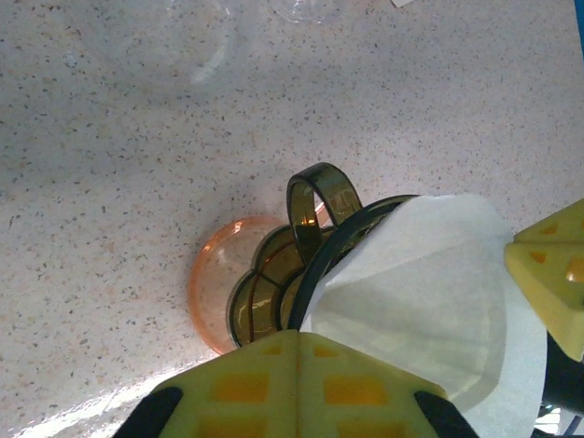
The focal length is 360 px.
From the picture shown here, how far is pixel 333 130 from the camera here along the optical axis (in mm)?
313

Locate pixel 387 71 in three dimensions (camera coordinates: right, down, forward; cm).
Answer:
(9.1, -14.1, 34.5)

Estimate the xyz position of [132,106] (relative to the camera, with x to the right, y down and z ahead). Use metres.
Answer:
(-0.106, -0.075, 0.240)

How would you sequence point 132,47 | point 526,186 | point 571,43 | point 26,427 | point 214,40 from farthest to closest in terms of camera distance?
point 571,43 → point 526,186 → point 214,40 → point 132,47 → point 26,427

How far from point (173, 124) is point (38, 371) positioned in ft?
0.568

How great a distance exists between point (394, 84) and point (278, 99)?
0.128 metres

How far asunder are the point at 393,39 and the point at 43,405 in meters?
0.399

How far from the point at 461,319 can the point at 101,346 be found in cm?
20.7

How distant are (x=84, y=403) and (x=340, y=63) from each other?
1.044 ft

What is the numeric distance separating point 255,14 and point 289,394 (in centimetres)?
29.5

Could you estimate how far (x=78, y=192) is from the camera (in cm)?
22.3

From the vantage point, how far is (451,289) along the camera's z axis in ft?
0.468

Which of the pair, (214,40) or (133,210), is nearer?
(133,210)

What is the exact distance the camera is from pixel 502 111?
1.395ft

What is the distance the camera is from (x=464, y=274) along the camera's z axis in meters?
0.139

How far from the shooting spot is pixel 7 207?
20.7cm

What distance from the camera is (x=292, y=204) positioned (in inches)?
5.90

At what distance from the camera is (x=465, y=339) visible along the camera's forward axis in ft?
0.476

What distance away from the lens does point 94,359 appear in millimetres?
223

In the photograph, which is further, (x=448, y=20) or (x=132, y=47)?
(x=448, y=20)

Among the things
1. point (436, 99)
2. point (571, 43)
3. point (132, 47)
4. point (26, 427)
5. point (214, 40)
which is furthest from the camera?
point (571, 43)

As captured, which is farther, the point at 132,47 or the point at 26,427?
the point at 132,47

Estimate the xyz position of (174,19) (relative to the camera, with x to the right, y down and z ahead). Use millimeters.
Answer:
(-83, -142, 255)
